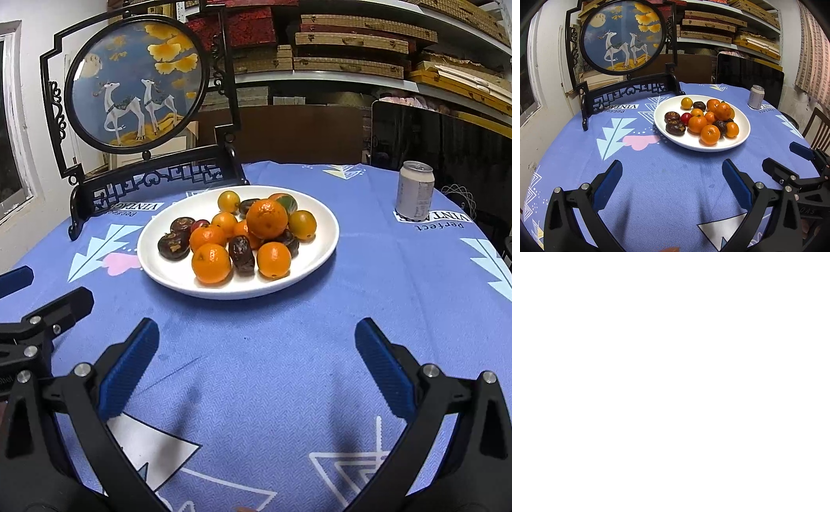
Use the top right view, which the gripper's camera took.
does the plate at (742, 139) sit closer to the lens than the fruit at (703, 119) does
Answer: Yes
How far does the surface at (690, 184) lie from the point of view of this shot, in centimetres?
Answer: 18.3 centimetres
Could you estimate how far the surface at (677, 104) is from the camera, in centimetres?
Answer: 37.7 centimetres
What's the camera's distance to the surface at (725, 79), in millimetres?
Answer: 1018 millimetres
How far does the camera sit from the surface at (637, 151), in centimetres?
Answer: 24.3 centimetres
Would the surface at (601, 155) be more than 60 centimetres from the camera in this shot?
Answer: No
